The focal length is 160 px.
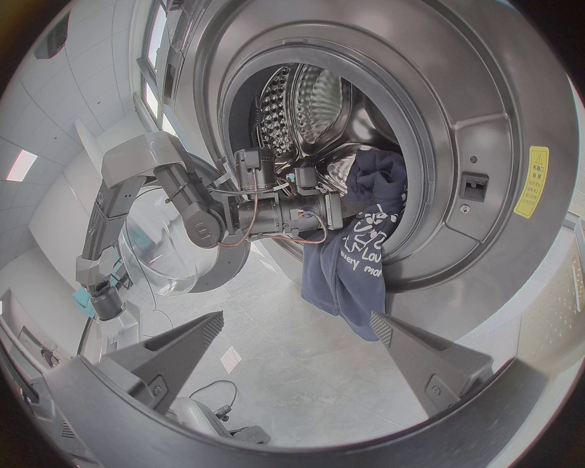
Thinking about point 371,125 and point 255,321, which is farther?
point 255,321

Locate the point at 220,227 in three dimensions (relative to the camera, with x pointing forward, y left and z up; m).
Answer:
(0.199, 0.097, 0.008)

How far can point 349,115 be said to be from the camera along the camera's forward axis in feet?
1.039

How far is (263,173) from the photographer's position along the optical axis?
18.9cm

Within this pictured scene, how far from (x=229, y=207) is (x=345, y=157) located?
386 mm

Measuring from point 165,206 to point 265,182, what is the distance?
271 millimetres

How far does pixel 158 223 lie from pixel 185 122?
0.241m

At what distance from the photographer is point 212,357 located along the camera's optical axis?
515 mm

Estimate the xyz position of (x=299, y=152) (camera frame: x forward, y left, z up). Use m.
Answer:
(0.522, -0.020, 0.283)

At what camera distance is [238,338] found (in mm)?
553

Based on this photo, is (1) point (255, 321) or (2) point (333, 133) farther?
(1) point (255, 321)

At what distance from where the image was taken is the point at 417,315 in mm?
219

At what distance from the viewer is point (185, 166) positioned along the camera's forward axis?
0.182m

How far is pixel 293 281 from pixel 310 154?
0.496 meters

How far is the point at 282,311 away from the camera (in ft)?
1.911

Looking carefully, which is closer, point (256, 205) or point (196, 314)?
point (256, 205)

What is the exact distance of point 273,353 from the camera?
1.517ft
